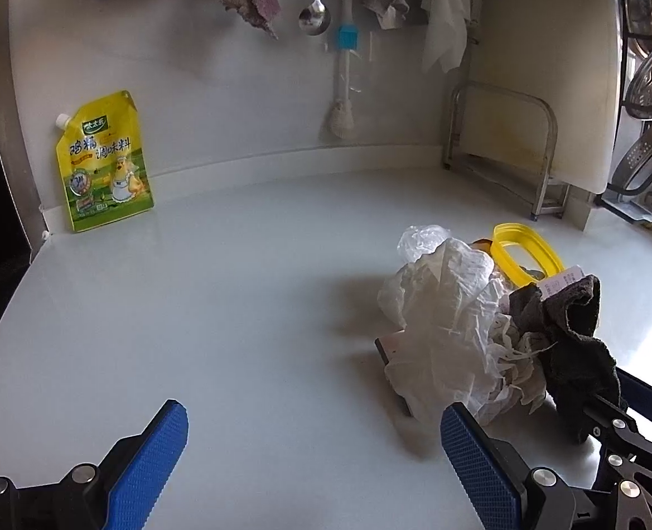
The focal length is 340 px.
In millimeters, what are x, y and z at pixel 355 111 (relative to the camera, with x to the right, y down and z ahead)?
(45, -238, 492)

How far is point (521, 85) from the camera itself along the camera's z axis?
38.7 centimetres

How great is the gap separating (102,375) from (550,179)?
0.534m

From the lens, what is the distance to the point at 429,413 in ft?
0.518

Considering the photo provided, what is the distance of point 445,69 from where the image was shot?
416mm

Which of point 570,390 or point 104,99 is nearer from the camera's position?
point 570,390

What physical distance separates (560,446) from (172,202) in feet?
1.654

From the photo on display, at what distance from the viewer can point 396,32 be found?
43.2 centimetres

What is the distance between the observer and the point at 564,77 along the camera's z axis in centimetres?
31.8

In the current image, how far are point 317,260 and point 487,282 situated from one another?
17.0cm

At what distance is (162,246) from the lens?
1.114 ft

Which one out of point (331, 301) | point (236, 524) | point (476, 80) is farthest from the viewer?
point (476, 80)

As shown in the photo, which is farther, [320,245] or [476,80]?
[476,80]

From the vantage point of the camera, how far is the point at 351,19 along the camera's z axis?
0.401 meters

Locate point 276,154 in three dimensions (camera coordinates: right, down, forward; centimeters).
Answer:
(-7.1, -16.4, 48.4)

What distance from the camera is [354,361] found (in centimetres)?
21.1

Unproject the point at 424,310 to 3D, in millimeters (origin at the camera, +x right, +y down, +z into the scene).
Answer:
(54, 24, 180)

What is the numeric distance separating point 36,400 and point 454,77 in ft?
2.238

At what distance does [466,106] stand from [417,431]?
1.709 ft

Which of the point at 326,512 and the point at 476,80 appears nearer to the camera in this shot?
the point at 326,512

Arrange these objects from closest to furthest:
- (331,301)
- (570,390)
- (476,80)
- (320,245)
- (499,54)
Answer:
(570,390) < (331,301) < (320,245) < (499,54) < (476,80)

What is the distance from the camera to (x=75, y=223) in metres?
0.382

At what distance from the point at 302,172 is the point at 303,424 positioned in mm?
409
